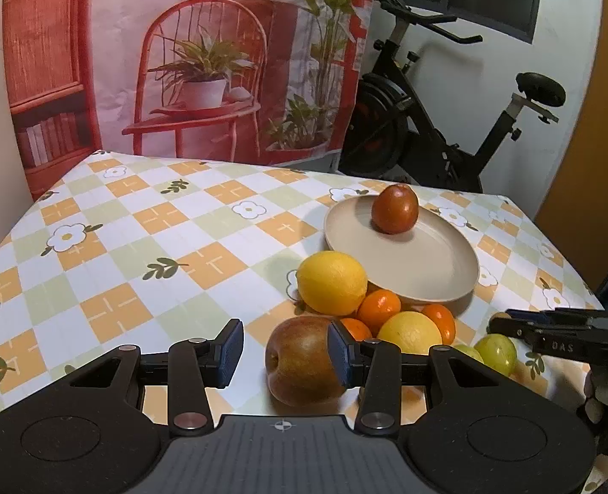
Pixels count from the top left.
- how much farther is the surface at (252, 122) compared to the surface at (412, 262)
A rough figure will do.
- The front-to-back separation from the surface at (412, 262) back to the surface at (252, 122) is 62cm.
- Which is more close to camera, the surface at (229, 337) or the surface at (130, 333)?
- The nearer to the camera, of the surface at (229, 337) and the surface at (130, 333), is the surface at (229, 337).
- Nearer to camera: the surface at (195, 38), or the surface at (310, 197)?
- Between the surface at (195, 38) and the surface at (310, 197), the one more in the foreground is the surface at (310, 197).
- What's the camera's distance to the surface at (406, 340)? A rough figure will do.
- Seen from the camera, the surface at (406, 340) lies at a depth of 22cm.
